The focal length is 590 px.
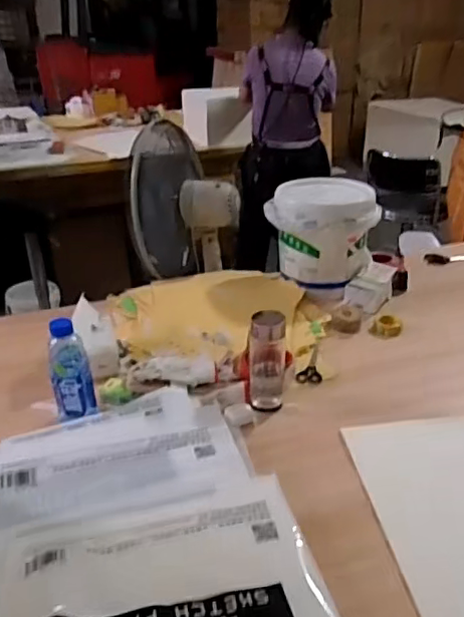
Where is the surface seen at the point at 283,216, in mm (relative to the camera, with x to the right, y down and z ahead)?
(125, -221, 1429)

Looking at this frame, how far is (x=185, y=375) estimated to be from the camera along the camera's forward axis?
1111 mm

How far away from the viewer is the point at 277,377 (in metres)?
1.064

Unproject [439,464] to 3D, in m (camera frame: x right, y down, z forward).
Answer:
(0.343, 0.257, 0.941)

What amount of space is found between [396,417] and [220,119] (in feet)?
6.759

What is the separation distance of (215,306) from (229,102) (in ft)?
5.252

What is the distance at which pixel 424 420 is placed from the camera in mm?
1008

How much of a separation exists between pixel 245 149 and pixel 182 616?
2353 mm

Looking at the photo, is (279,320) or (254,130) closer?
(279,320)

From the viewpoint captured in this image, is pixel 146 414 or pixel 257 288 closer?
pixel 146 414

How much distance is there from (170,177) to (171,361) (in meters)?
0.621

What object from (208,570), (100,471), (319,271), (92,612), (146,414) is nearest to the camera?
(92,612)

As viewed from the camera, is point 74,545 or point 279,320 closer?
point 74,545

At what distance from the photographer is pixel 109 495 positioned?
851 millimetres

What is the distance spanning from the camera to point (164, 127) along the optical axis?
157.1 centimetres

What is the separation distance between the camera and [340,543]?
78.9 cm

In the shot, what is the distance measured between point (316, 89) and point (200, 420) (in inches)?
76.97

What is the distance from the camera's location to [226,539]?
736 millimetres

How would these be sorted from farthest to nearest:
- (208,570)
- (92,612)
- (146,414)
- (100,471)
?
(146,414) > (100,471) > (208,570) > (92,612)

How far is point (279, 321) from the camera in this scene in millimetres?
1024

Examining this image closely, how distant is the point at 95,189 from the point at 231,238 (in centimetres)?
64.4

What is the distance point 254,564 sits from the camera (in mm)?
705

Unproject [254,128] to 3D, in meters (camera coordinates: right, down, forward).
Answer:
(0.100, -0.773, 2.601)
